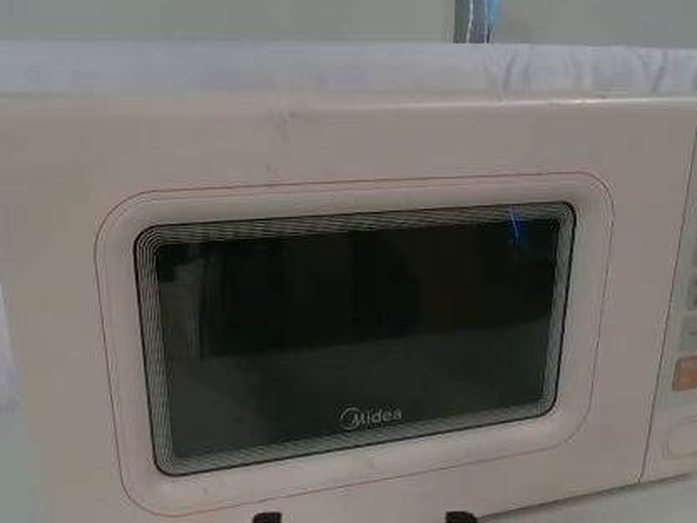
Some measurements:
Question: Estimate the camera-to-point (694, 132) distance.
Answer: 367 mm

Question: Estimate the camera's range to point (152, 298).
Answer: 290 mm

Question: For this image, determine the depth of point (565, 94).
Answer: 344 mm

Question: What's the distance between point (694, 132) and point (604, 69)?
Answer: 424 mm

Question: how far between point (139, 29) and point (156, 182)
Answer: 615 mm

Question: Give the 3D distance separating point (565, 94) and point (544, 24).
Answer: 695 mm

